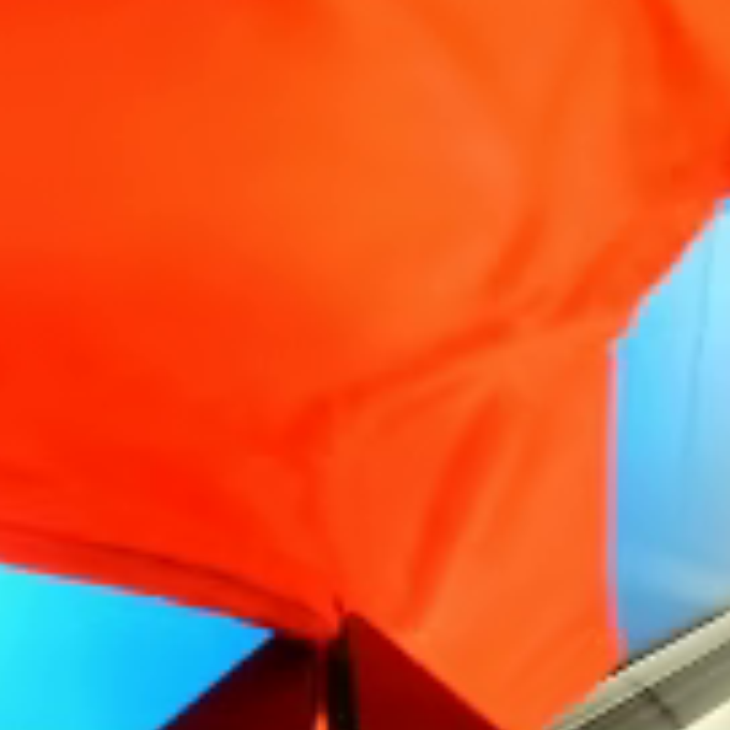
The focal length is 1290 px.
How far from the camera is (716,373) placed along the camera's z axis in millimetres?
470

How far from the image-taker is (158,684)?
29.8 centimetres

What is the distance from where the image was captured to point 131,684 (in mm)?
292

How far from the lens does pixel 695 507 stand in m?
0.489

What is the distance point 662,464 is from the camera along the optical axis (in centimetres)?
46.0
